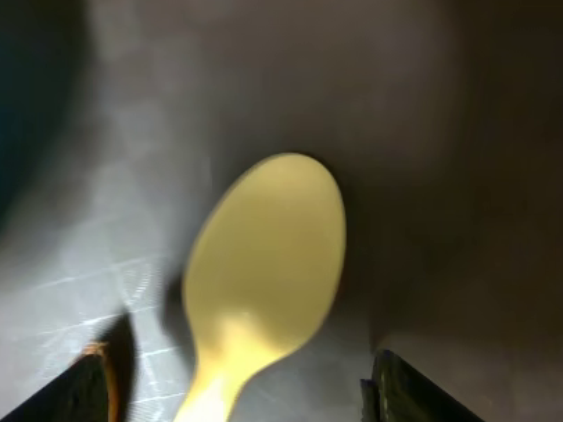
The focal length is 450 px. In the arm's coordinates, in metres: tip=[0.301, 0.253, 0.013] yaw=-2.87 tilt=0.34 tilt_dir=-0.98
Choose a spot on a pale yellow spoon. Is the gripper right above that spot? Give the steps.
Pale yellow spoon: at (264, 269)
Where the gripper would land: (236, 364)
Offset right in the image ≈ 0.007 m
Offset up in the image ≈ 0.024 m
Image right, in the arm's axes = (cos(yaw), sin(yaw)) = (cos(-2.87), sin(-2.87)) = (-0.963, -0.268)
Image up, in the arm's axes = (-sin(yaw), cos(yaw)) = (0.268, -0.963)
Move = offset right × image right + offset up × image up = 0.007 × (-0.963, -0.268) + 0.024 × (0.268, -0.963) = (0.000, -0.025) m
Goal = tip + move = (0.301, 0.253) + (0.000, -0.025) = (0.301, 0.228) m
Distance to move = √(0.000² + (-0.025)²) = 0.025 m
Lined up (within 0.02 m)? 0.025 ≥ 0.02, so no
